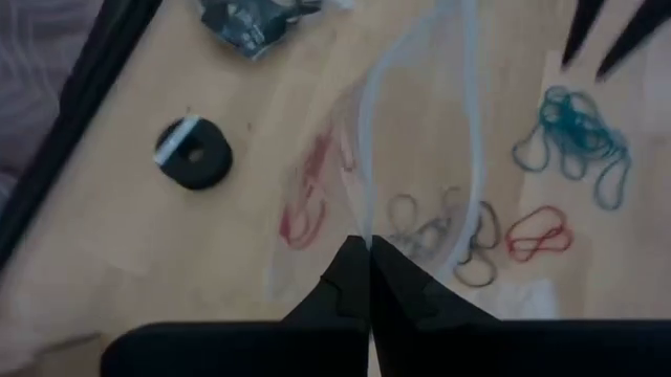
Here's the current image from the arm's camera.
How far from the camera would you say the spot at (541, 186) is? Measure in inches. 15.0
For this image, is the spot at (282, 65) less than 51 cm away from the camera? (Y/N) Y.
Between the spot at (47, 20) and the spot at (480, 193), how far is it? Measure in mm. 1186
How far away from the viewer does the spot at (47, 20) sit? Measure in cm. 91.4
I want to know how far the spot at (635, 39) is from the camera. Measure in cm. 20.9
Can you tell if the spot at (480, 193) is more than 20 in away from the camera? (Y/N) N.
